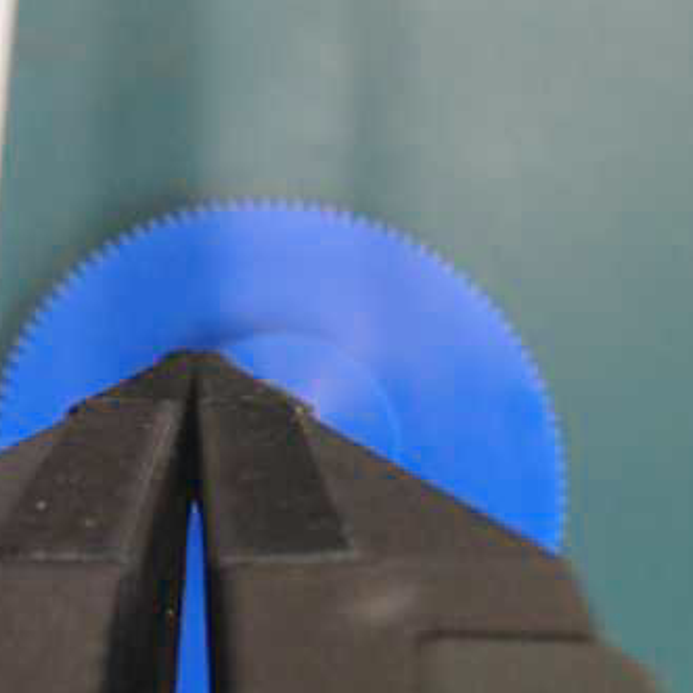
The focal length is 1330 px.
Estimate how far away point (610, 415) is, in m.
0.371
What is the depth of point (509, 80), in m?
0.419
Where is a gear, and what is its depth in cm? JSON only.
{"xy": [325, 302], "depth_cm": 37.4}
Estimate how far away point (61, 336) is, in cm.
36.0
